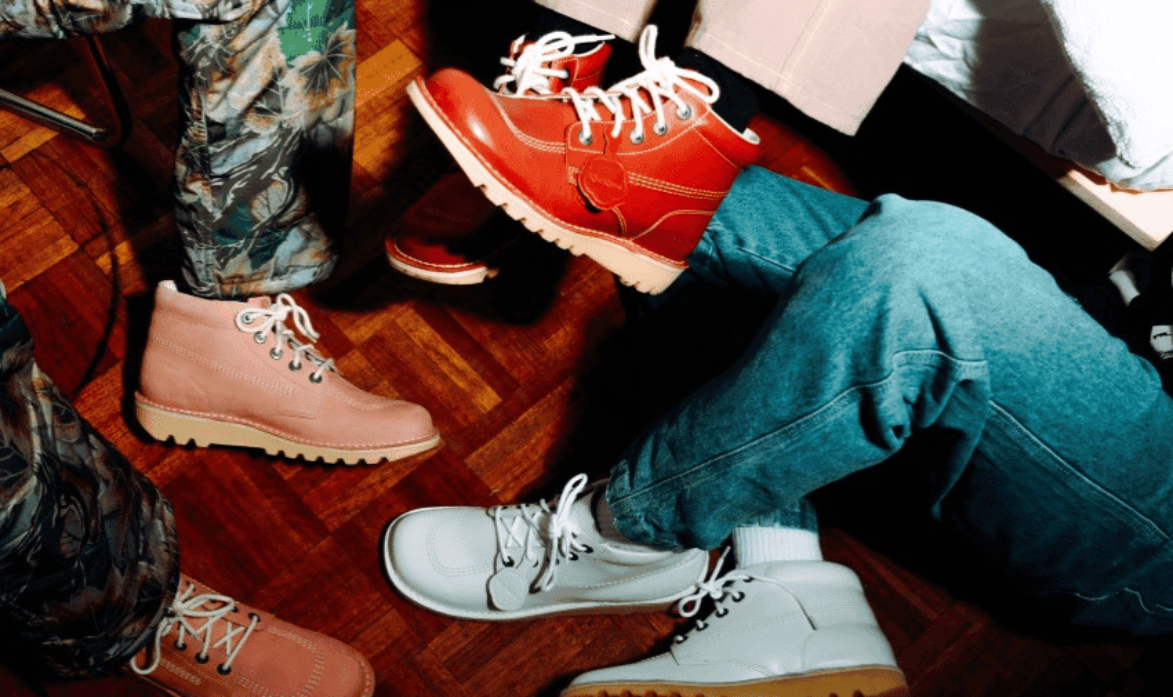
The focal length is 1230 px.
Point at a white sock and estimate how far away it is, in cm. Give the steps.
Location: (774, 545)
Edge pixels: (733, 545), (821, 550)
Size in the image = sqrt((821 - 733)**2 + (550 - 545)**2) = 88 px
Real size ~ 7.9 cm
Depth = focal length * real size / size in the image = 1230 * 7.9 / 88 = 110.4 cm
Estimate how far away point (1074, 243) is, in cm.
124.5
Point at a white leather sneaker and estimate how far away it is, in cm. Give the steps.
Location: (530, 561)
Edge pixels: (384, 552), (704, 572)
Size in the image = sqrt((704 - 384)**2 + (572 - 552)**2) = 321 px
Real size ~ 27.9 cm
Depth = focal length * real size / size in the image = 1230 * 27.9 / 321 = 106.9 cm
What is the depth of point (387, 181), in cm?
126.9
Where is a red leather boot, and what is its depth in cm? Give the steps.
Location: (598, 162)
Edge pixels: (407, 93), (727, 189)
Size in the image = sqrt((727 - 407)**2 + (189 - 93)**2) = 334 px
Real size ~ 25.4 cm
Depth = focal length * real size / size in the image = 1230 * 25.4 / 334 = 93.5 cm
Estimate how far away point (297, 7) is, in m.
0.947
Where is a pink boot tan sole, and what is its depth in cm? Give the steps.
Location: (261, 438)
Edge pixels: (137, 416), (435, 446)
Size in the image = sqrt((435 - 137)**2 + (446 - 416)**2) = 300 px
Real size ~ 27.1 cm
Depth = focal length * real size / size in the image = 1230 * 27.1 / 300 = 111.1 cm
